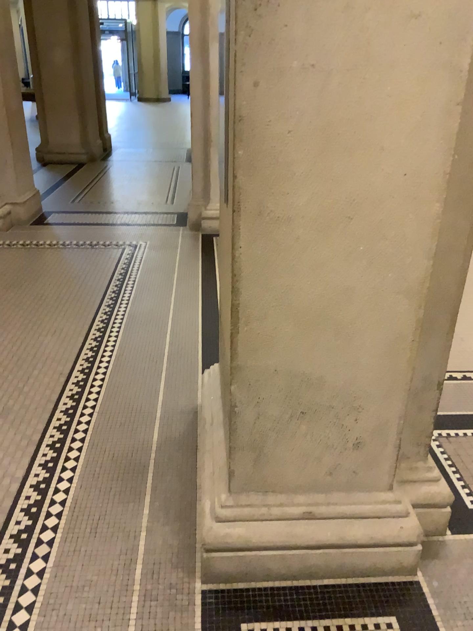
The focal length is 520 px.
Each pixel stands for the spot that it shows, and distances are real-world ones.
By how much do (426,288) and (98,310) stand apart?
252cm

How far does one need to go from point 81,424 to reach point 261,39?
190 cm

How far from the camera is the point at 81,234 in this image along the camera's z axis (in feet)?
16.1

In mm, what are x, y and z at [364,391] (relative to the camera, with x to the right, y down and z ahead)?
(385, 248, 1564)

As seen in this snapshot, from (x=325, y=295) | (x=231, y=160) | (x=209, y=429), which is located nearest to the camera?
(x=231, y=160)

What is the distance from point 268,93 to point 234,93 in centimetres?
8

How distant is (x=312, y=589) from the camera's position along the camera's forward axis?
67.0 inches

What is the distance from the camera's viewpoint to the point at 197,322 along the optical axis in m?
3.42

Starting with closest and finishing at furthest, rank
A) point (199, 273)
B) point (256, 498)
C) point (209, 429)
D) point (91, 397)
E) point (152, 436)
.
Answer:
point (256, 498) < point (209, 429) < point (152, 436) < point (91, 397) < point (199, 273)

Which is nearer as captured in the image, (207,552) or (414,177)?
(414,177)

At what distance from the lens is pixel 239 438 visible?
5.26ft

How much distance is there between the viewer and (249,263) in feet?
4.51

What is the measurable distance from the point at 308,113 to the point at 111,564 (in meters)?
1.54

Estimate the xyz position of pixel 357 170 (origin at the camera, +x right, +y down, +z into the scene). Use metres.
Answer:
(0.30, -0.34, 1.28)

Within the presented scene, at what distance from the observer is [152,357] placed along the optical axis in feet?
9.92

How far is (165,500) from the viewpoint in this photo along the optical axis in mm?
2047

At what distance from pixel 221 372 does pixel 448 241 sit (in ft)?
2.44

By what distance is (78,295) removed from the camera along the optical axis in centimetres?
380

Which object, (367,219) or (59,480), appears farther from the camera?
(59,480)

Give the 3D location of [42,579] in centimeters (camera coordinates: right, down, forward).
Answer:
(-63, 88, 171)

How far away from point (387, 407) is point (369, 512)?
1.27 ft

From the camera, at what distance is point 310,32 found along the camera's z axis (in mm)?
1150

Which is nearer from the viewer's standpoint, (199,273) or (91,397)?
(91,397)
